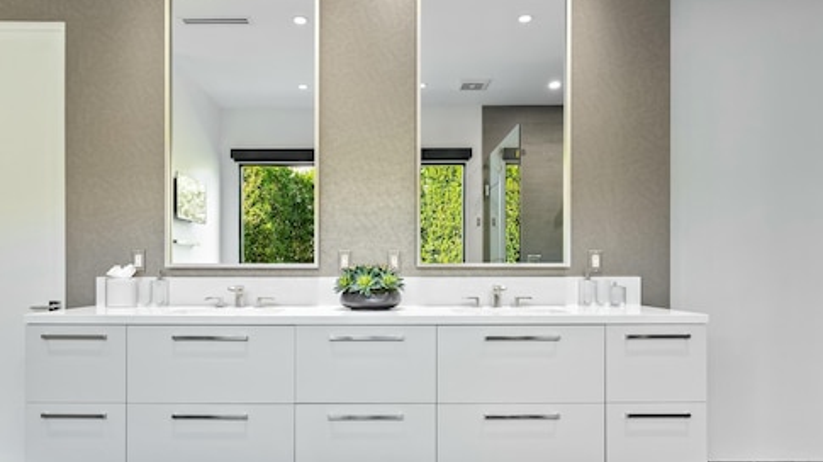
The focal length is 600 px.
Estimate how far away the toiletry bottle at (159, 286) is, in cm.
289.6
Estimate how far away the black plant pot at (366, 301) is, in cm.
261.7
